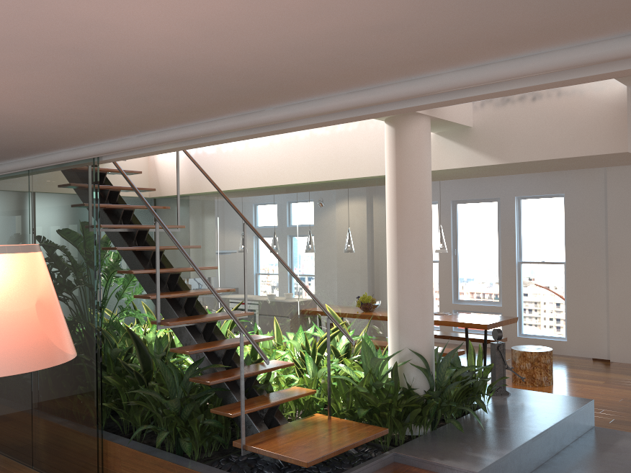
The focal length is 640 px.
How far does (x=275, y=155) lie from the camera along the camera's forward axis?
6393 mm

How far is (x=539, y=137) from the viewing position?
466cm

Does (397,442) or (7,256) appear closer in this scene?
(7,256)

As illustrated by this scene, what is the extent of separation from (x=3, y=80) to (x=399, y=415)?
10.0 feet

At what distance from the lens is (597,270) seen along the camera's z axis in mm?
8941

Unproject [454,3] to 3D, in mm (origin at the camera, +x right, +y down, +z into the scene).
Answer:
(379, -637, 1748)

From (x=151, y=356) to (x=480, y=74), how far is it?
9.16 feet

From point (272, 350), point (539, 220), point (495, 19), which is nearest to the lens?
point (495, 19)

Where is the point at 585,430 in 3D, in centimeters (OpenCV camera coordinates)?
(214, 154, 507)

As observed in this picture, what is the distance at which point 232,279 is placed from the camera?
703 cm

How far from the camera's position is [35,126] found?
3445 millimetres

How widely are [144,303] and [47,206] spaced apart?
2.91m

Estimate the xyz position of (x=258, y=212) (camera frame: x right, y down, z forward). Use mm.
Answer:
(-599, -251, 6758)

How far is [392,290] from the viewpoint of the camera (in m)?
4.53

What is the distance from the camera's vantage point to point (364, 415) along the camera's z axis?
437cm

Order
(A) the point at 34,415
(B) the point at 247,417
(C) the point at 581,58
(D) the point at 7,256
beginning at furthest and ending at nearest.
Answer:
(A) the point at 34,415 > (B) the point at 247,417 > (C) the point at 581,58 > (D) the point at 7,256

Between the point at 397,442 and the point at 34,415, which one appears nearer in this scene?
the point at 397,442

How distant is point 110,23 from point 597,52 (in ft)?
5.02

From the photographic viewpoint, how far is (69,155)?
426 centimetres

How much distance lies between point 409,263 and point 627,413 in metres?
3.26

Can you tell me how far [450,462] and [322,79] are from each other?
8.09ft

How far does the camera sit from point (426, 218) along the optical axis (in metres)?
4.49

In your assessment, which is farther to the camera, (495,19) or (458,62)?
(458,62)
